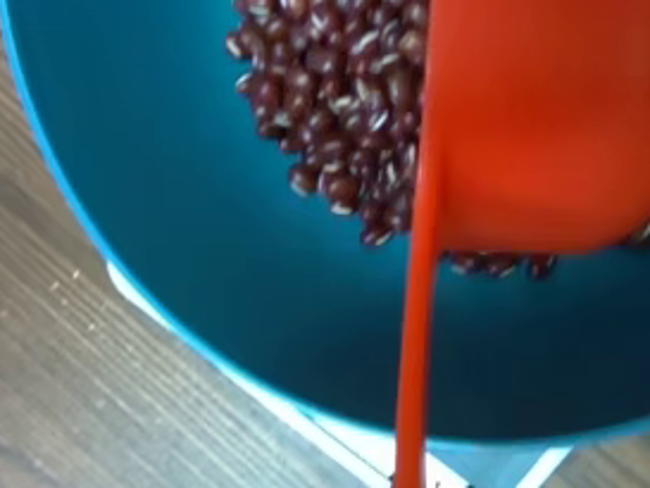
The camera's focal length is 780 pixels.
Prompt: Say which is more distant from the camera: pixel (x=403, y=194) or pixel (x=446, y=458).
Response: Pixel (x=446, y=458)

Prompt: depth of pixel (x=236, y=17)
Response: 7.4 inches

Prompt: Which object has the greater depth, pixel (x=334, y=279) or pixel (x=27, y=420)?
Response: Pixel (x=27, y=420)

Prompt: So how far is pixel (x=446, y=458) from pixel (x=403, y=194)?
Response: 3.5 inches

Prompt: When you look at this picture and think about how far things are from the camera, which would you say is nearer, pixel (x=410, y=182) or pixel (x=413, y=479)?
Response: Pixel (x=413, y=479)

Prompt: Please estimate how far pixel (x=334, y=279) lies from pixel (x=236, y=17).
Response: 2.6 inches

